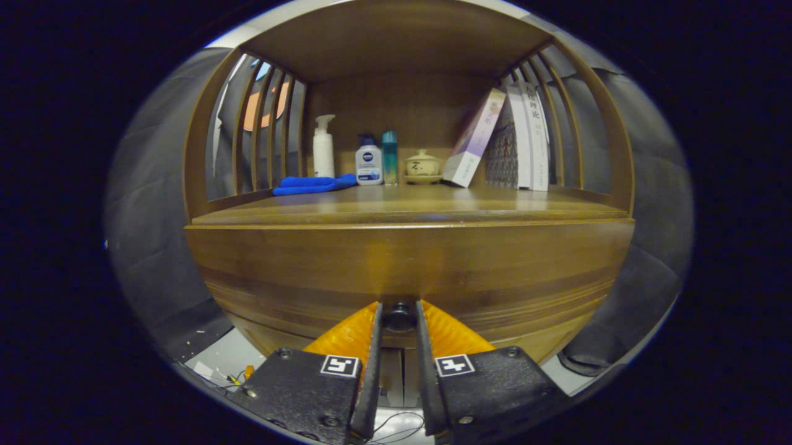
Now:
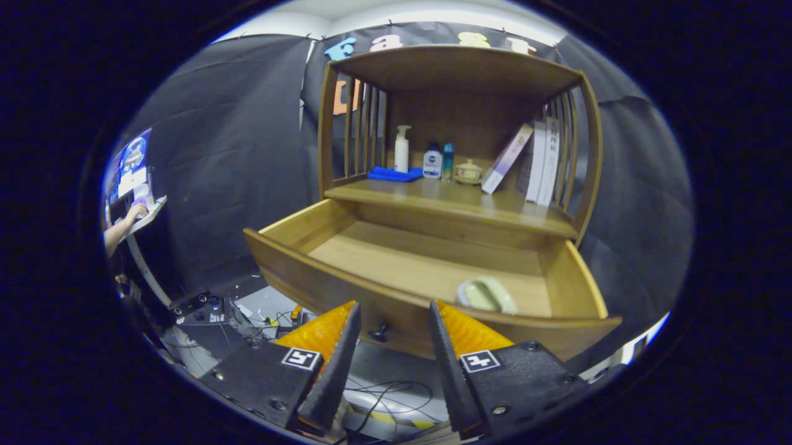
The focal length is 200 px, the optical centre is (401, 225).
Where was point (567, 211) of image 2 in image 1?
[586, 187]
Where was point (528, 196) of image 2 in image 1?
[520, 181]
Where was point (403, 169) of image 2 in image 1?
[327, 174]
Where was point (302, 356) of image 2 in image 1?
on the gripper
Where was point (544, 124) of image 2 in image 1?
[517, 88]
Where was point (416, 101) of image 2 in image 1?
[341, 89]
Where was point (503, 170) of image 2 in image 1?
[478, 149]
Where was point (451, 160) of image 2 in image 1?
[395, 155]
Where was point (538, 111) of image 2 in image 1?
[497, 86]
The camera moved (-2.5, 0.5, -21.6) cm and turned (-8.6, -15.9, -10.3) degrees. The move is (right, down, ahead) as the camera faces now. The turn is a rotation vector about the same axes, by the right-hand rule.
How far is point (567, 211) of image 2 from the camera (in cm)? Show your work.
Same point in image 1: (586, 187)
Lens distortion: too large to triangulate
Depth by eye ≈ 31.9 cm
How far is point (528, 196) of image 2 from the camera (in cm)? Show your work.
Same point in image 1: (520, 181)
Lens distortion: too large to triangulate
Depth by eye ≈ 43.2 cm
